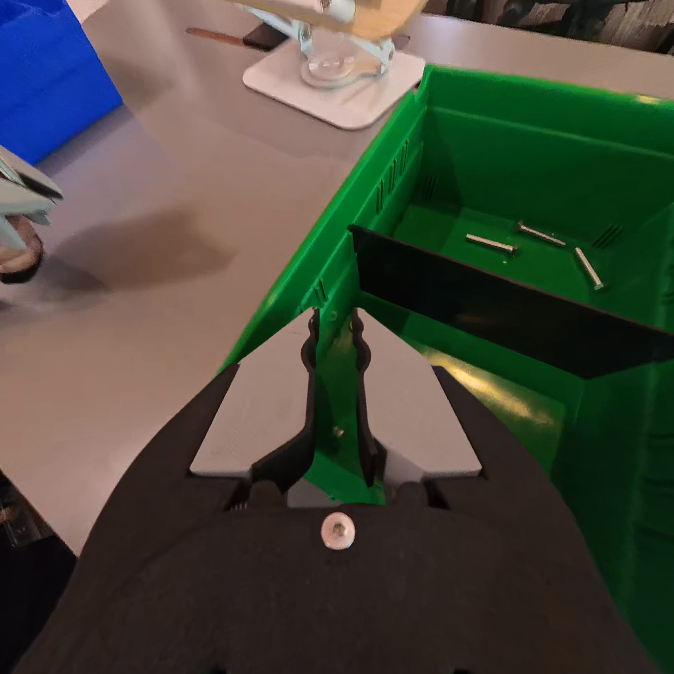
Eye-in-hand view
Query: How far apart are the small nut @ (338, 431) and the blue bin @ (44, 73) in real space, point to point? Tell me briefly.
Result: Somewhere around 531 millimeters.
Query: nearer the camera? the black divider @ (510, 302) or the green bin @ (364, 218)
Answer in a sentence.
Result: It looks like the black divider is nearer.
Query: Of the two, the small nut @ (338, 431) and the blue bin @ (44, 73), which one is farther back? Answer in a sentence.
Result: It's the blue bin.
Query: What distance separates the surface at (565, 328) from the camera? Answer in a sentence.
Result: It's 173 millimeters away.
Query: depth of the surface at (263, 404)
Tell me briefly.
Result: Close to 80 millimeters.
